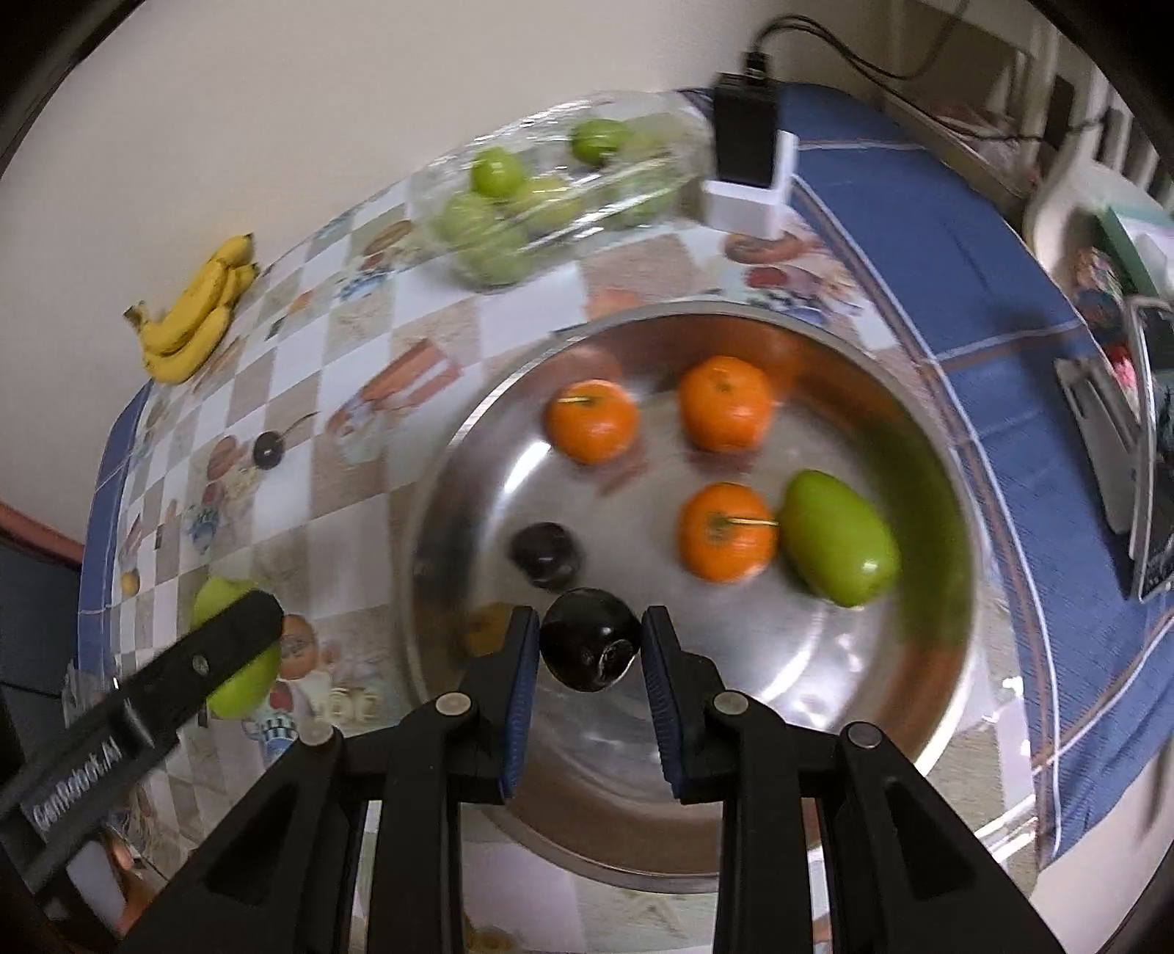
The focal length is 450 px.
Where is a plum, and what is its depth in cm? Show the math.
Location: (547, 555)
Opposite edges: (523, 576), (573, 534)
Size in the image = sqrt((573 - 523)^2 + (576 - 534)^2) = 65 px
Physical size ≈ 2.6 cm
Distance from the camera = focal length * physical size / size in the image = 450 * 2.6 / 65 = 18.0 cm
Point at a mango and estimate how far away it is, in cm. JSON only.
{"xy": [839, 538], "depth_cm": 13.6}
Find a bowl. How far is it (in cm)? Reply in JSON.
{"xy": [902, 440], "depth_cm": 14.9}
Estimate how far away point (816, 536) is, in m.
0.142
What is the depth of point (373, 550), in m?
0.222
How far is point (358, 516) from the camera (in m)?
0.231
